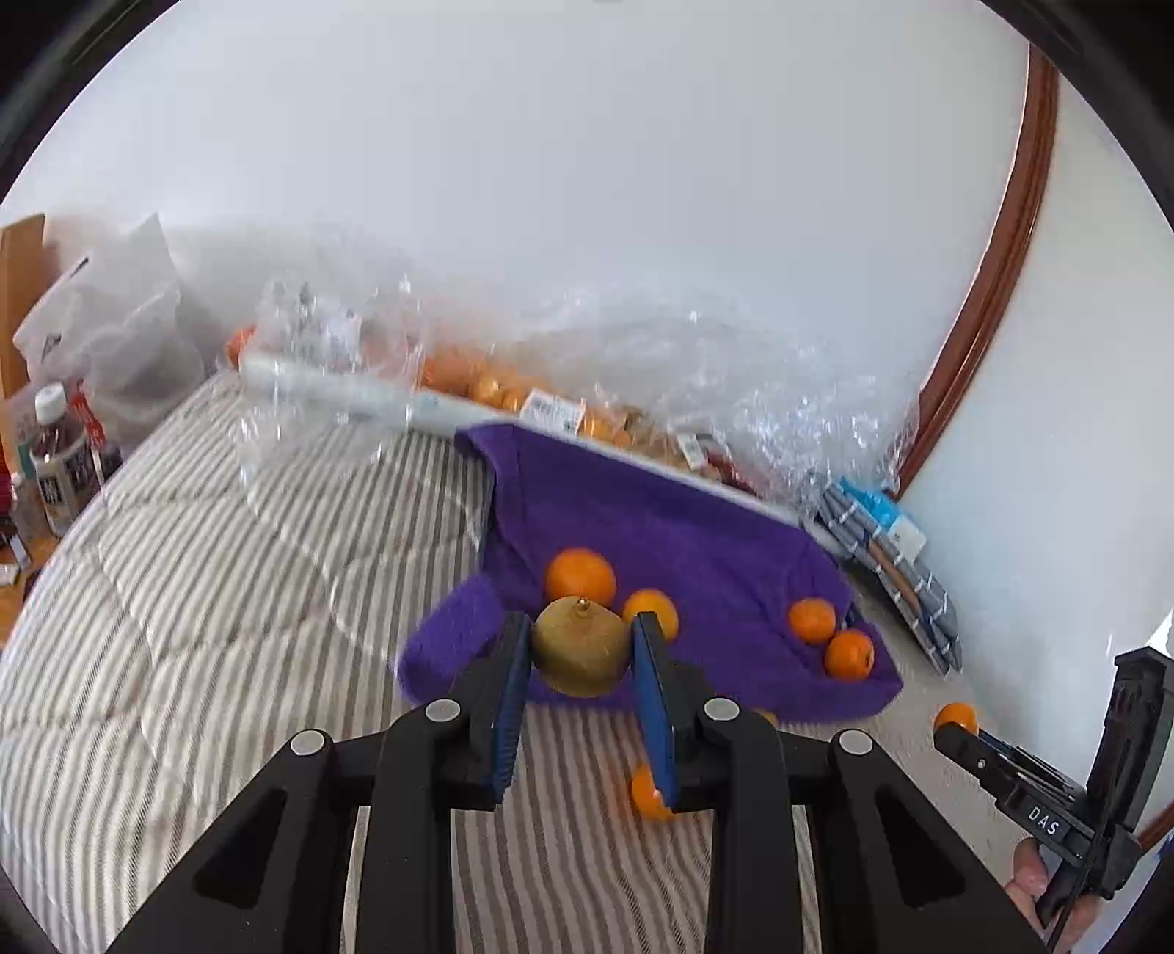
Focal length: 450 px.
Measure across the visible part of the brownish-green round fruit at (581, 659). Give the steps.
Real span ≈ 2.7 cm
Edge pixels: (581, 598), (581, 697)
Span in pixels = 697 - 598 = 99 px
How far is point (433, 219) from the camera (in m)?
0.374
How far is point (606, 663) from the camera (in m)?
0.110
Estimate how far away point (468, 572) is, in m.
0.256
